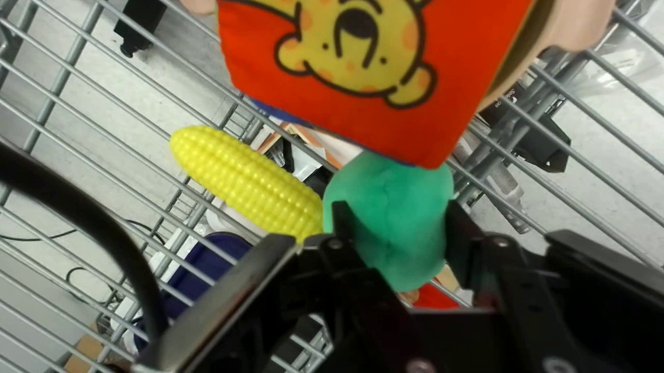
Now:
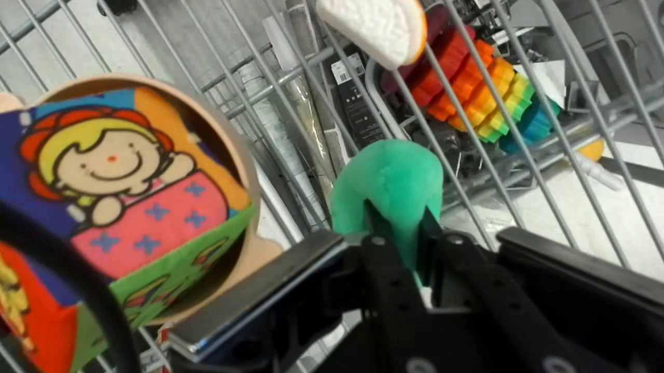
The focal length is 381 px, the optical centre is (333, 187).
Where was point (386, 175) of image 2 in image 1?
moved
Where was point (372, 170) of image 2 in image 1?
moved
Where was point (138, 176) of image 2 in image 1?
out of view
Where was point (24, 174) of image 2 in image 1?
out of view
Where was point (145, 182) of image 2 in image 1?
out of view
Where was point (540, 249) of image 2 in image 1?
on the gripper
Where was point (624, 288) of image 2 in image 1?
on the gripper
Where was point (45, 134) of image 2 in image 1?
out of view
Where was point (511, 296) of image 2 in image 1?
on the gripper
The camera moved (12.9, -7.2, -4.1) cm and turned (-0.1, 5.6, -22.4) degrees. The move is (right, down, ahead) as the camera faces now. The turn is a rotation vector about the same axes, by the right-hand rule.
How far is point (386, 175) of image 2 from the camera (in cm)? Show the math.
Match in image 1: it moved, so can't triangulate
Estimated depth ≈ 16.1 cm
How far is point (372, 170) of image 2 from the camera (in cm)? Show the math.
Match in image 1: it moved, so can't triangulate
Estimated depth ≈ 16.5 cm
